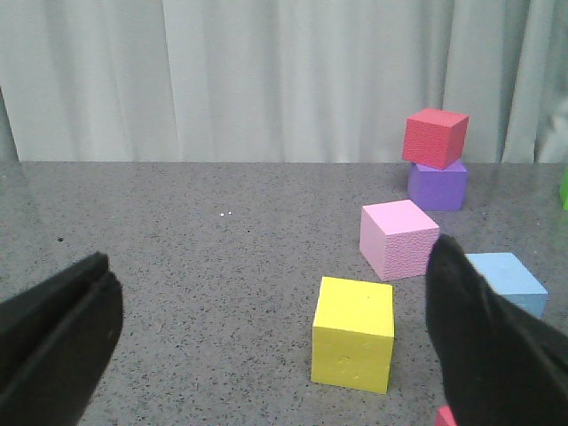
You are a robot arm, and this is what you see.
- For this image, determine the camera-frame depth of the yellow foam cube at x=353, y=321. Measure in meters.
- About 0.329 m.
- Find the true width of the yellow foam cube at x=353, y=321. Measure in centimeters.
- About 5.9 cm.
